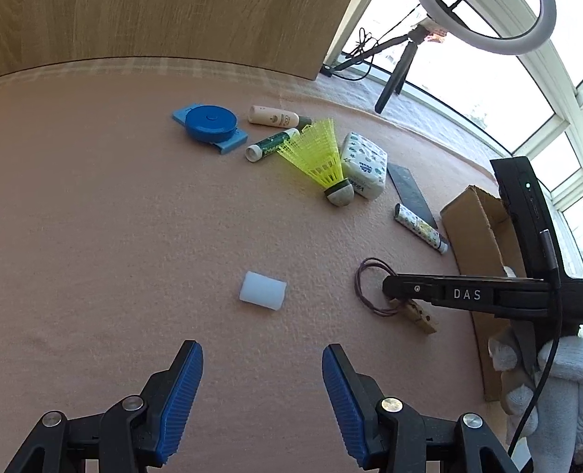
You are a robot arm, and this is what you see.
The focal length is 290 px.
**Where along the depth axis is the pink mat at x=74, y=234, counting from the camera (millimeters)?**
The camera is 166 millimeters from the pink mat at x=74, y=234.

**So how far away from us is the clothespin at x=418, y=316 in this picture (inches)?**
Its depth is about 9.4 inches.

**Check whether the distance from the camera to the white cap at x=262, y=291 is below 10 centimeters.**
Nope

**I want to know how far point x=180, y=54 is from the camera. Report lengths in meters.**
Around 0.335 meters.

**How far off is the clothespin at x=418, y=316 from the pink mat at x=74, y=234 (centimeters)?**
About 29.2 centimeters, straight-line.

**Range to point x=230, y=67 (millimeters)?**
364 millimeters, roughly.

